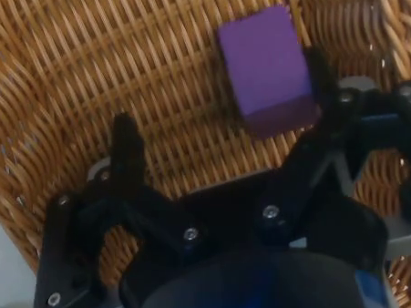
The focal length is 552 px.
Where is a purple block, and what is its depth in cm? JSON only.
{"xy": [267, 70], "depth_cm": 23.1}
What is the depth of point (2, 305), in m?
0.357
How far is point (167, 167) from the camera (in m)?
0.295
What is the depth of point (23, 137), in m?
0.255
